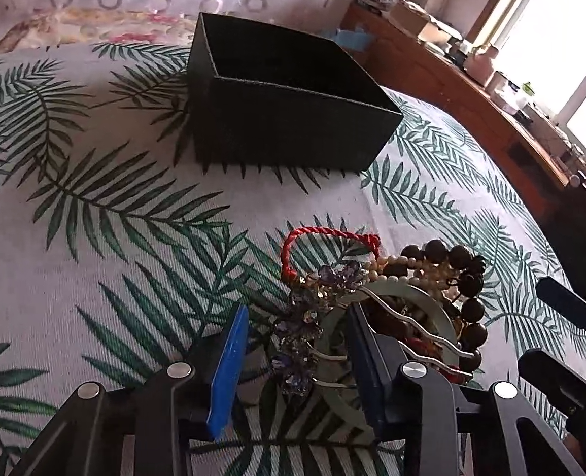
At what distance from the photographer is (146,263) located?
0.128 meters

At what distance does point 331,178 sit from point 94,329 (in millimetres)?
169

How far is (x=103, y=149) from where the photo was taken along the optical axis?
0.154m

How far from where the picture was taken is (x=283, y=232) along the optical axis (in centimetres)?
16.7

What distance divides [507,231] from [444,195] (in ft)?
0.331

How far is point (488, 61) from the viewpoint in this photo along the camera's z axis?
47.61 inches

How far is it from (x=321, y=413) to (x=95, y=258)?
0.387 ft

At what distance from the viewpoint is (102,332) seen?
0.337 ft

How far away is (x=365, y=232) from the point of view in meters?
0.191

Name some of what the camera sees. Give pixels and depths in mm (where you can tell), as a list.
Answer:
- wooden cabinet [476, 91]: 1137 mm
- open black box [283, 111]: 158 mm
- red cord [323, 238]

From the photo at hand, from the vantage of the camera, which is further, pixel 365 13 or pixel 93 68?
pixel 365 13

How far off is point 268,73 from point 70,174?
187 millimetres

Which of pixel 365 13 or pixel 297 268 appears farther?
pixel 365 13

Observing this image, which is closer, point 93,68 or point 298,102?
point 298,102

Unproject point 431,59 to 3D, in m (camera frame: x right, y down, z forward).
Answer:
(0.716, -0.928, 1.314)

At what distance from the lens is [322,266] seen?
0.150 meters

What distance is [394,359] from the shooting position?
8.3 centimetres

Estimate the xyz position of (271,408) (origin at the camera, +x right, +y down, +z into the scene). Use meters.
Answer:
(-0.009, 0.068, 0.111)
